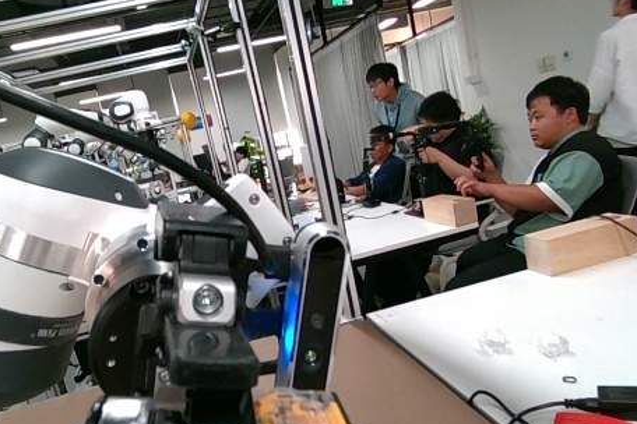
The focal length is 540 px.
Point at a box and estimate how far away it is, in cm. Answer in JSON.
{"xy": [584, 243], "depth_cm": 130.3}
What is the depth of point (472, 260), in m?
2.394
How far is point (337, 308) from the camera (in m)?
0.197
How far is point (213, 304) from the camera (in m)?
0.159
